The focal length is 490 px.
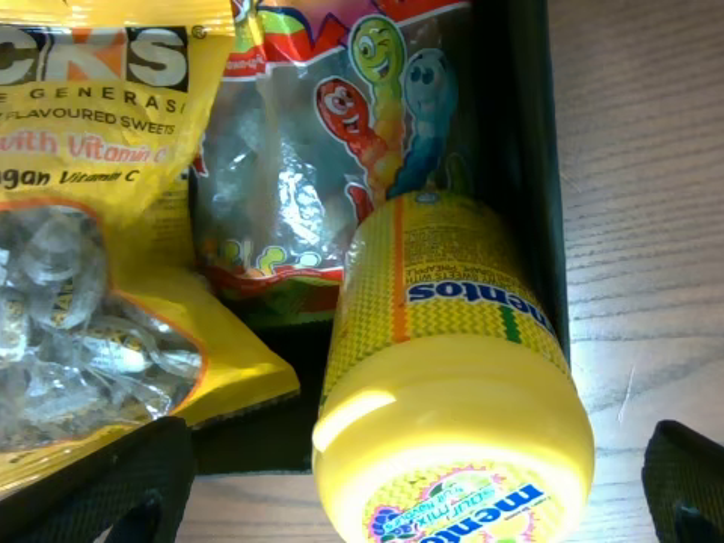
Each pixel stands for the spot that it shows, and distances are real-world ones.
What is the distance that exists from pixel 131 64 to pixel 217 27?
2.5cm

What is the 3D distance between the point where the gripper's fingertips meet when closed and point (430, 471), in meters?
0.01

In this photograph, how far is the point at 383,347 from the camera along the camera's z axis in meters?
0.09

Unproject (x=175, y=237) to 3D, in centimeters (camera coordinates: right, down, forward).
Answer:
(-6.4, -1.2, 17.7)

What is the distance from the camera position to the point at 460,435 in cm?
8.0

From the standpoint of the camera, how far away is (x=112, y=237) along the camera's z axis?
0.15m

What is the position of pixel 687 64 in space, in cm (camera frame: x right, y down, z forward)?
(10.5, -6.7, 14.6)

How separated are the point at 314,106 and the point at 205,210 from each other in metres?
0.06

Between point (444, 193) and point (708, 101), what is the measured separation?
97mm

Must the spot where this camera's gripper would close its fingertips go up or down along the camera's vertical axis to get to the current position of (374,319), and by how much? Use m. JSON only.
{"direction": "up", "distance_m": 0.024}

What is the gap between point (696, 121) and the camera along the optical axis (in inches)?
6.04

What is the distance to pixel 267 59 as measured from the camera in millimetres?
138

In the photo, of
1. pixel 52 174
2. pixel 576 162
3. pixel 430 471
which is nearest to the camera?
pixel 430 471

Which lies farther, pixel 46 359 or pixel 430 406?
pixel 46 359

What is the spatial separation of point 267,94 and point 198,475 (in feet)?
0.38

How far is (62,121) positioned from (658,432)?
0.15 m

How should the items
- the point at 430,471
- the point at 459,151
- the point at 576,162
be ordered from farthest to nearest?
the point at 576,162
the point at 459,151
the point at 430,471

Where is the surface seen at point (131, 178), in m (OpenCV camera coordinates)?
(-0.063, -0.026, 0.143)

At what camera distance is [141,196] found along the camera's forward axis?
0.15 meters

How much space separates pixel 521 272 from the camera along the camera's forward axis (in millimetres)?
116

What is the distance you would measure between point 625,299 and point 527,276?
0.09 meters

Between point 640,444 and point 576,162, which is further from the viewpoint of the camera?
point 640,444

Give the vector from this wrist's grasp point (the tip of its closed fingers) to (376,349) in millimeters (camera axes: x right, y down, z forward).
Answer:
(-6, -19, 1)

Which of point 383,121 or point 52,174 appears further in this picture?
point 383,121

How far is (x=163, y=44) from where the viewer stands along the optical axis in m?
0.14

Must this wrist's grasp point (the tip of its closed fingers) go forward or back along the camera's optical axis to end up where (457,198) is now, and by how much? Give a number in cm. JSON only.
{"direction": "forward", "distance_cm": 4.4}

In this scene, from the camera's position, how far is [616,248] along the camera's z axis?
17.8cm
